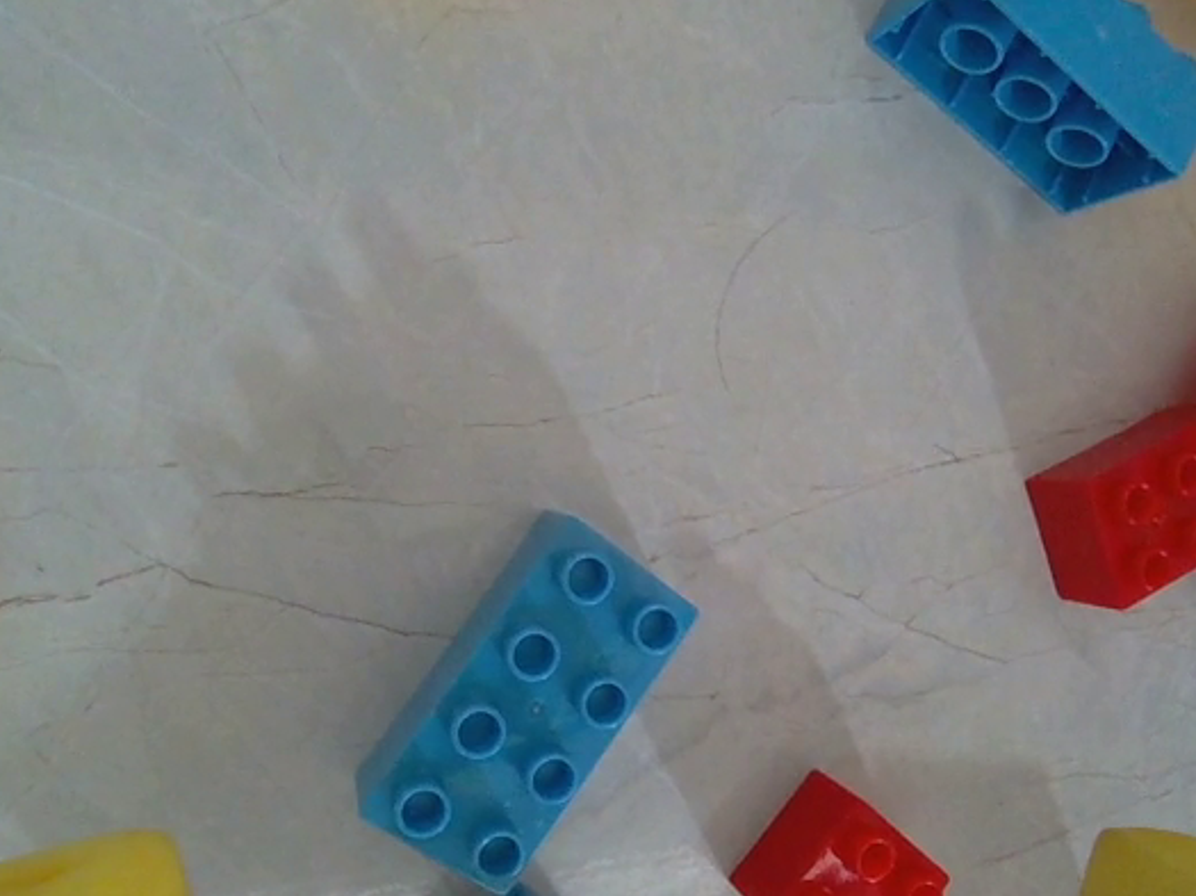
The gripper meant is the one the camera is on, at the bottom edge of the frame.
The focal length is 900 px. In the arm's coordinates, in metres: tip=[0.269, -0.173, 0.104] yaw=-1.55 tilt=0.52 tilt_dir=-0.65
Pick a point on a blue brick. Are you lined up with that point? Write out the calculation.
Blue brick: pixel (531, 723)
Where the gripper would land: (502, 725)
Gap right in the picture ≈ 0.006 m
Gap up in the picture ≈ -0.001 m
Picture right, in the arm's axes = (cos(yaw), sin(yaw)) = (cos(-1.55), sin(-1.55)) = (0.021, -1.000)
Picture up, in the arm's axes = (-sin(yaw), cos(yaw)) = (1.000, 0.021)
Move = gap right * picture right + gap up * picture up = 0.006 * (0.021, -1.000) + (-0.001) * (1.000, 0.021) = (-0.001, -0.006) m
Goal = tip + move = (0.269, -0.173) + (-0.001, -0.006) = (0.268, -0.179) m
Length of the move = sqrt((-0.001)^2 + (-0.006)^2) = 0.006 m
Lined up (within 0.02 m)? 0.006 < 0.02, so yes
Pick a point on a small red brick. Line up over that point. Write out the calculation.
Small red brick: pixel (841, 878)
Where the gripper would land: (502, 725)
Gap right in the picture ≈ 0.069 m
Gap up in the picture ≈ -0.038 m
Picture right, in the arm's axes = (cos(yaw), sin(yaw)) = (cos(-1.55), sin(-1.55)) = (0.021, -1.000)
Picture up, in the arm's axes = (-sin(yaw), cos(yaw)) = (1.000, 0.021)
Move = gap right * picture right + gap up * picture up = 0.069 * (0.021, -1.000) + (-0.038) * (1.000, 0.021) = (-0.037, -0.070) m
Goal = tip + move = (0.269, -0.173) + (-0.037, -0.070) = (0.232, -0.243) m
Length of the move = sqrt((-0.037)^2 + (-0.070)^2) = 0.079 m
Lined up before moving (within 0.02 m)? 0.079 >= 0.02, so no
